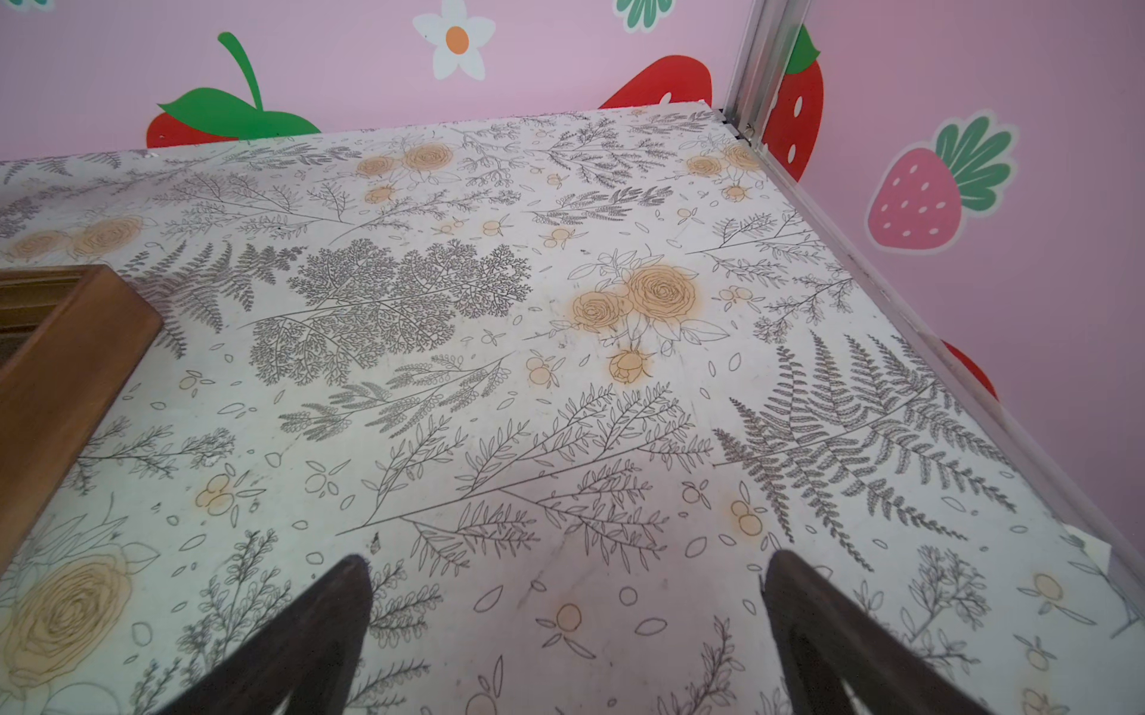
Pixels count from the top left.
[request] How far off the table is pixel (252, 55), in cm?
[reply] 5.1 centimeters.
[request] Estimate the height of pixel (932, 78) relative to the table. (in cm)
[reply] 8.0 centimeters.
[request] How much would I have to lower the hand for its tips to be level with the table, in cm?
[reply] 6.4 centimeters.
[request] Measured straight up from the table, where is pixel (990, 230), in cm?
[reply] 3.9 centimeters.
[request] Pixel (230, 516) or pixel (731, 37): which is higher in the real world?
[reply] Pixel (731, 37).
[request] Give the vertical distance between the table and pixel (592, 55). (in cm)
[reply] 4.3 centimeters.
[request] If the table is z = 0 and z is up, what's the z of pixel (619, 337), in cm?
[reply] 0.0 centimeters.
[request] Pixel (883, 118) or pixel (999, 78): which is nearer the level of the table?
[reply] Pixel (883, 118).
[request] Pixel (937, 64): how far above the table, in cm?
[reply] 8.6 centimeters.
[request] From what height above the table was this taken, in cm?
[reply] 17.0 centimeters.
